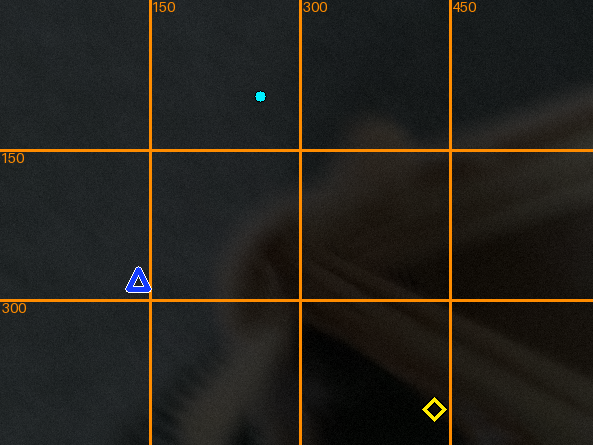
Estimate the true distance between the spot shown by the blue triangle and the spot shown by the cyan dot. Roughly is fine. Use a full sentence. The real-world distance between the spot shown by the blue triangle and the spot shown by the cyan dot is approximately 9cm.
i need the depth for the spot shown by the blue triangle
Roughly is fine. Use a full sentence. The estimated depth of the spot shown by the blue triangle from the camera is 23cm.
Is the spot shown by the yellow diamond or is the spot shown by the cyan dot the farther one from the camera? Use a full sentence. Checking the spot shown by the yellow diamond against the spot shown by the cyan dot, the farther from the camera turns out to be the spot shown by the cyan dot.
